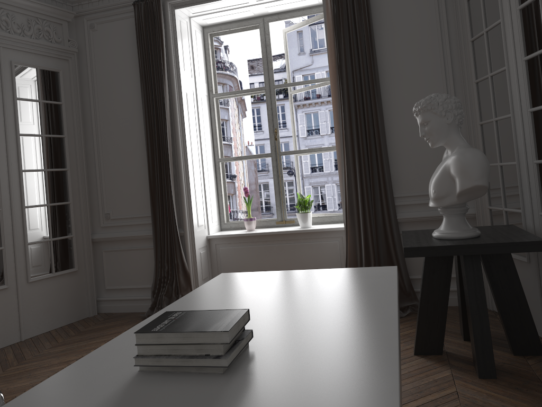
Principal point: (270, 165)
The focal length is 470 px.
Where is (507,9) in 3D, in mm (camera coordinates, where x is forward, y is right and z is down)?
(3145, 1592, -1049)

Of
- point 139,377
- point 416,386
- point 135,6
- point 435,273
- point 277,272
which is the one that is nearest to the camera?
point 139,377

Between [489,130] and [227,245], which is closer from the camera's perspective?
[489,130]

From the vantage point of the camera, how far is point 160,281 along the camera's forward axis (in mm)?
4593

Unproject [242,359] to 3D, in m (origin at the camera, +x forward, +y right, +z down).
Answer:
(1.24, -0.08, 0.51)

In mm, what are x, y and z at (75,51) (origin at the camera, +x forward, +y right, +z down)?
(4863, -2033, -1182)

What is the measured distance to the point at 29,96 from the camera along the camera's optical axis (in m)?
4.42

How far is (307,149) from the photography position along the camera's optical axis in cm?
501

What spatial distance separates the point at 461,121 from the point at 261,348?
7.22 feet

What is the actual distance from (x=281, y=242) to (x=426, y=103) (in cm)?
234

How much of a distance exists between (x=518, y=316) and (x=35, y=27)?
469 cm

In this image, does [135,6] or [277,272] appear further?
[135,6]

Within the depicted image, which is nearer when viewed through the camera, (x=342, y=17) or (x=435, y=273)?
(x=435, y=273)

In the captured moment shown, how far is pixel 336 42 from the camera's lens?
163 inches

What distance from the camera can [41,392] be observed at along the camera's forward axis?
45.2 inches

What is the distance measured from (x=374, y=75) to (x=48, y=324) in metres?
3.76

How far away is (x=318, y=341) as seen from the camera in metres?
1.32

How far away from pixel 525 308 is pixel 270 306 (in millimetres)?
1960

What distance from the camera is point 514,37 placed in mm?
3121

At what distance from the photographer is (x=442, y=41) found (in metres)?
4.05

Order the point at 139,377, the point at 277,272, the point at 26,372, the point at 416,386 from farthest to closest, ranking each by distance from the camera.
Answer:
the point at 26,372 > the point at 416,386 > the point at 277,272 > the point at 139,377

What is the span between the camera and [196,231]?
184 inches

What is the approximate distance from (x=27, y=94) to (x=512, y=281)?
430cm
